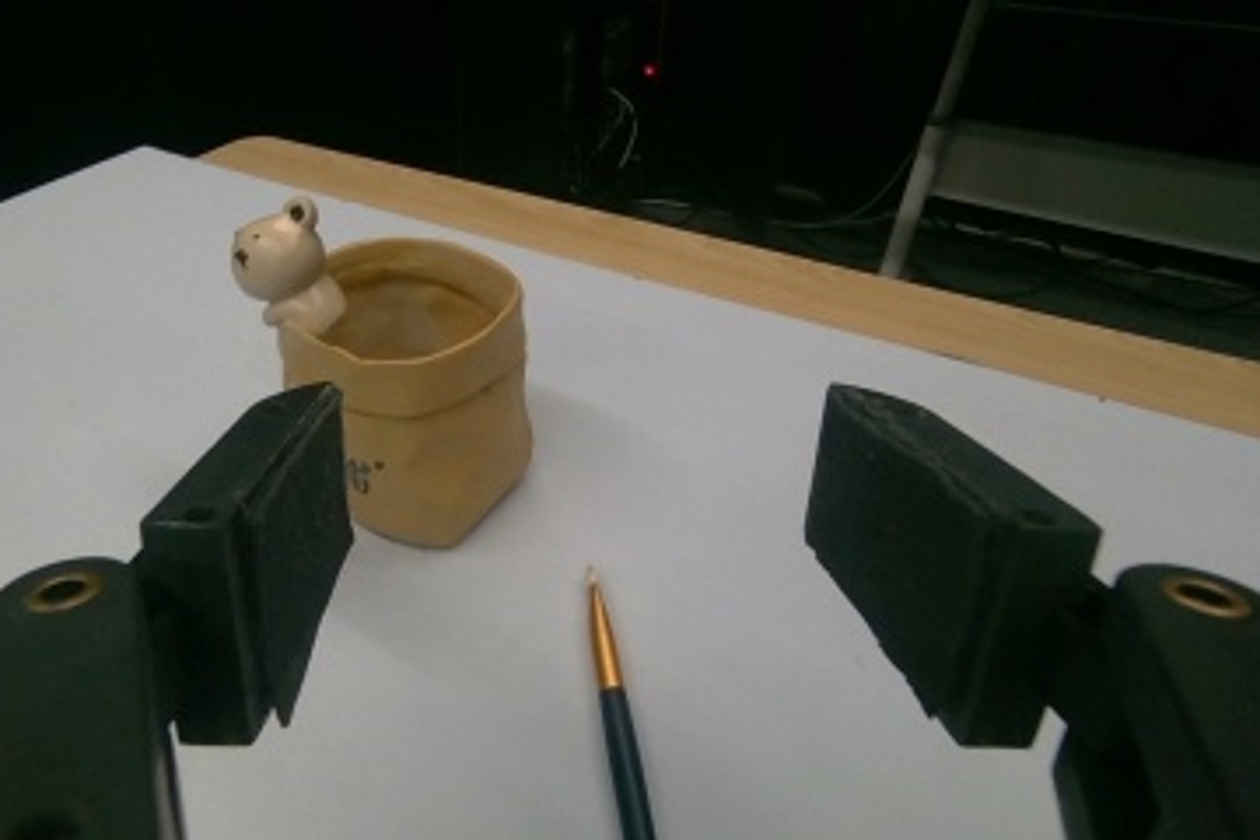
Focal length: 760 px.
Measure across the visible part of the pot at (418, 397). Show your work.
Real span ≈ 10.3 cm
Edge pixels: (398, 238), (411, 543)
Span in the image = √((411 − 398)² + (543 − 238)²) = 305 px
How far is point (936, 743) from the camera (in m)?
0.196
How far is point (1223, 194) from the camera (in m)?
1.230
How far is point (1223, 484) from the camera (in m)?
0.261
